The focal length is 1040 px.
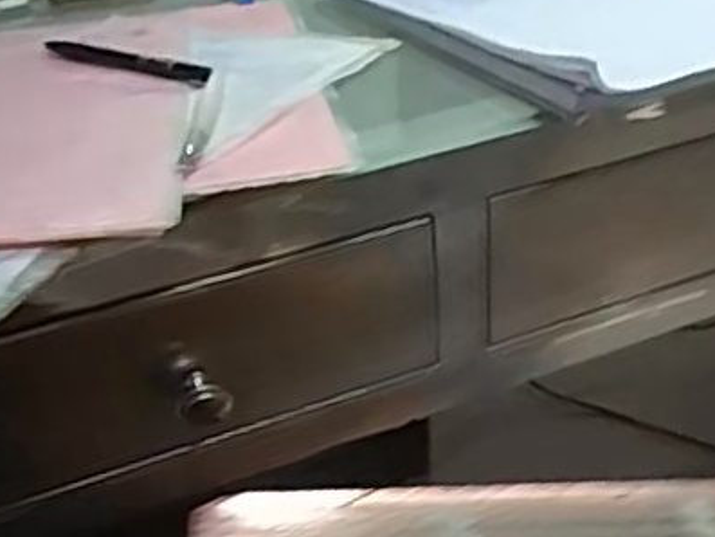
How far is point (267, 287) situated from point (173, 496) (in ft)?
0.35

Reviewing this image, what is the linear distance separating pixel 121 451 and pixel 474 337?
191 millimetres

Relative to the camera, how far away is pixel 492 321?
548 millimetres

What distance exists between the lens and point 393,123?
505 mm

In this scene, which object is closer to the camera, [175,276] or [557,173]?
[175,276]

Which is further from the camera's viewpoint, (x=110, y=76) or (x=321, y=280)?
(x=110, y=76)

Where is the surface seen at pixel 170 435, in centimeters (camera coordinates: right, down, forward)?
(-8.8, 7.8, 48.6)

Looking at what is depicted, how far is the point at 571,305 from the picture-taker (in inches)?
22.08

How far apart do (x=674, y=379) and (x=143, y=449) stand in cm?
126.9

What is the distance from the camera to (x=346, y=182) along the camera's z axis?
0.46 m

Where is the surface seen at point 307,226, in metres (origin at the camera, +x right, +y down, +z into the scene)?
(-0.023, -0.019, 0.470)

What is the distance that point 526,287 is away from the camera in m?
0.55

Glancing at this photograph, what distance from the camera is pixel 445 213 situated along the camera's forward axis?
0.51 metres

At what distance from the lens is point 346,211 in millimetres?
475

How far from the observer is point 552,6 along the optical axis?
701 millimetres

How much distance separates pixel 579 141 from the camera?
19.91 inches

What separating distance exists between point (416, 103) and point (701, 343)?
1188mm

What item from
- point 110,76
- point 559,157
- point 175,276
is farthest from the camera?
point 110,76

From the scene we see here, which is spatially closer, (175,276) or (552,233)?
(175,276)

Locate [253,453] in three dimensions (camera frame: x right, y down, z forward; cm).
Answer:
(-5.2, 9.1, 51.1)

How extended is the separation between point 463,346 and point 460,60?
0.489 feet

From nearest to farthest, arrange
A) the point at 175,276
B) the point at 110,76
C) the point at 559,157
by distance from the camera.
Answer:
the point at 175,276
the point at 559,157
the point at 110,76

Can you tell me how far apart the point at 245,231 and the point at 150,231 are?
0.178ft
